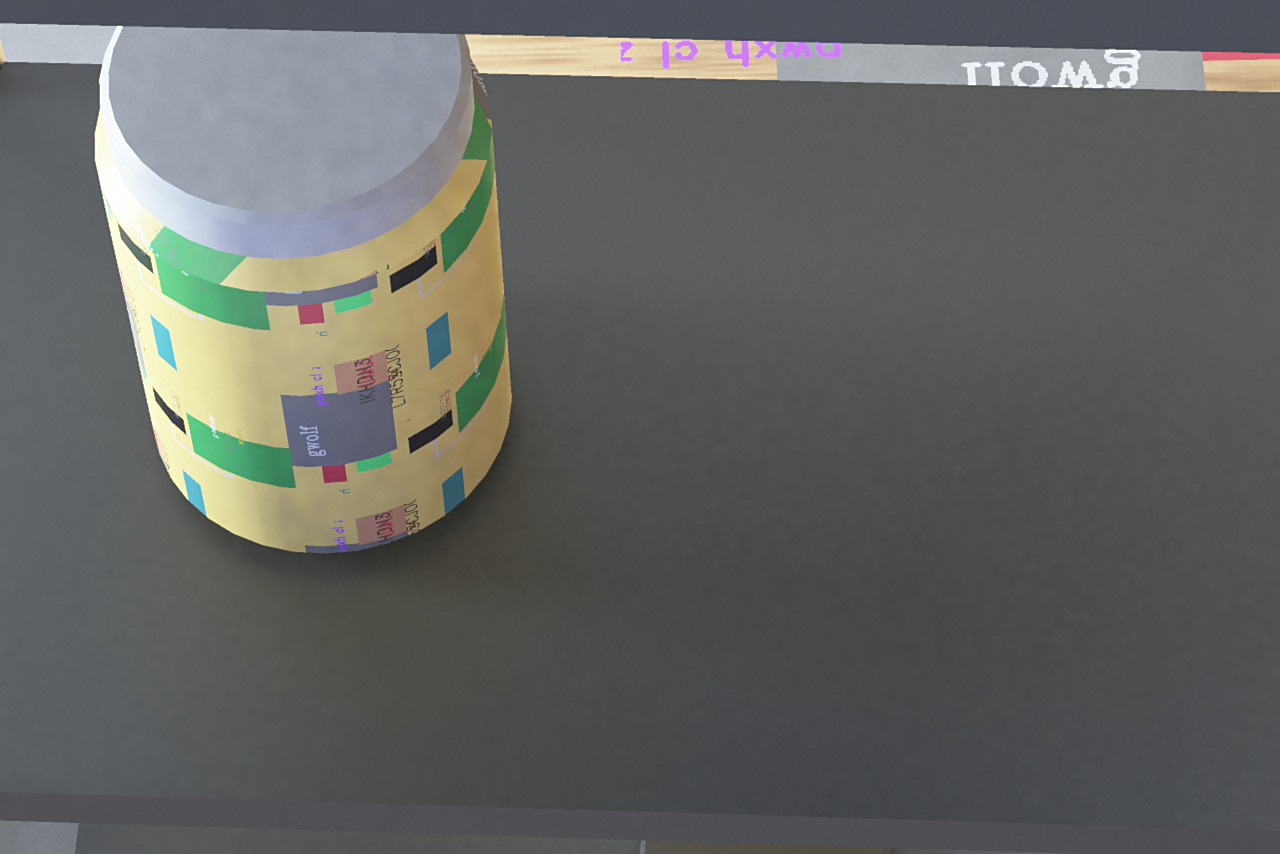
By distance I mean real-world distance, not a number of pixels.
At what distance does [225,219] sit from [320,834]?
0.405m

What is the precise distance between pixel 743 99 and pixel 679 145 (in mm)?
21

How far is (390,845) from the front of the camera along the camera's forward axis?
1117 mm

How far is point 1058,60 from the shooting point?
129.6cm

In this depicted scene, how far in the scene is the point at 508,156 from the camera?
35.96 inches

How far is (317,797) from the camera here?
2.680ft

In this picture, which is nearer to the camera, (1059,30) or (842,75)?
(1059,30)

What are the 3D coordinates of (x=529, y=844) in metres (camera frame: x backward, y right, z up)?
(-1.117, -0.033, -0.124)

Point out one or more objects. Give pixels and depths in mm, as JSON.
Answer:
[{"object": "jar", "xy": [309, 273], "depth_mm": 761}]

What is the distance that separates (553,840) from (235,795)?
30.9cm

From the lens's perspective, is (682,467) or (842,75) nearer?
(682,467)

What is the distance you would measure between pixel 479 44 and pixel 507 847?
318mm

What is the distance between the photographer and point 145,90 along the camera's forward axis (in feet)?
2.510

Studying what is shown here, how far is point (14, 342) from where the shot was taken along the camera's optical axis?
885mm

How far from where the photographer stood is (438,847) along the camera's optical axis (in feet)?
3.663

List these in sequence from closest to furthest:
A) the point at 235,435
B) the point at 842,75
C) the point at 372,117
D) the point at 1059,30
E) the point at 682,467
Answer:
the point at 1059,30, the point at 372,117, the point at 235,435, the point at 682,467, the point at 842,75

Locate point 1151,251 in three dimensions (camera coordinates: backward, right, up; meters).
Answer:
(-0.895, 0.121, 0.042)

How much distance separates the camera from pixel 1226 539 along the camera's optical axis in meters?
0.850
